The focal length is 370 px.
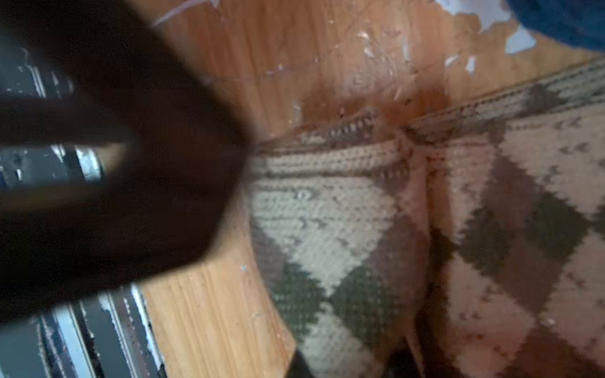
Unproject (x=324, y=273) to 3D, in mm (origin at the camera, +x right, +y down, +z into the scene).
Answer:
(5, 15, 77)

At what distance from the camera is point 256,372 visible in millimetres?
151

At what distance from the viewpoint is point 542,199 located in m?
0.079

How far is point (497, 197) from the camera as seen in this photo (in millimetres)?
82

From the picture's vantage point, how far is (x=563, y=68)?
7.4cm

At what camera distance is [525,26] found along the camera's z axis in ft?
0.225

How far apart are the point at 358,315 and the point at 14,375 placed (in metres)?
0.232

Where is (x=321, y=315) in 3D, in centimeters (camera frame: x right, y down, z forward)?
(0.4, 2.3, 7.9)

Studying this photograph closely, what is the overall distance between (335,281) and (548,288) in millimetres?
51

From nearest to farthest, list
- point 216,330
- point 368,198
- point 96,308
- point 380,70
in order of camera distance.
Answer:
point 368,198
point 380,70
point 216,330
point 96,308

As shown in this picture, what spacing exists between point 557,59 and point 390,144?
45 millimetres

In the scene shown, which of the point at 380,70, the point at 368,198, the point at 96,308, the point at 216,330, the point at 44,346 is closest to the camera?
the point at 368,198

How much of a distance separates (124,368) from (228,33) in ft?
0.511

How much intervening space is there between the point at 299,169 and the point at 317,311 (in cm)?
2.7

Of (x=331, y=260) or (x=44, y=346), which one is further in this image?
(x=44, y=346)

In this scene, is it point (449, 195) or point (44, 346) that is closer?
point (449, 195)

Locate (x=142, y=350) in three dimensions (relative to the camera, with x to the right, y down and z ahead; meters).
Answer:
(-0.067, 0.063, 0.184)

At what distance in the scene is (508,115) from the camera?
7.9 cm

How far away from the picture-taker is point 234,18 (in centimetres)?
10.6

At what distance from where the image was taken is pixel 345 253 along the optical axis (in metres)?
0.074

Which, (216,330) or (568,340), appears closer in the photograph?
(568,340)

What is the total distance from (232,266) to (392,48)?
89mm

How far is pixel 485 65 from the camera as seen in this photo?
0.081m
